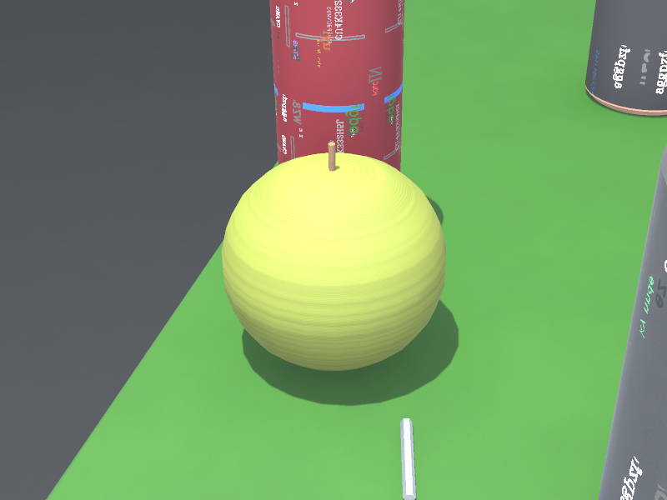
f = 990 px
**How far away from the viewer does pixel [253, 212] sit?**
346mm

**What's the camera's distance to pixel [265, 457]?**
339mm

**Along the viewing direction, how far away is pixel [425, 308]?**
351mm

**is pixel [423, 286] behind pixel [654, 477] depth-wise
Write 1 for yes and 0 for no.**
1

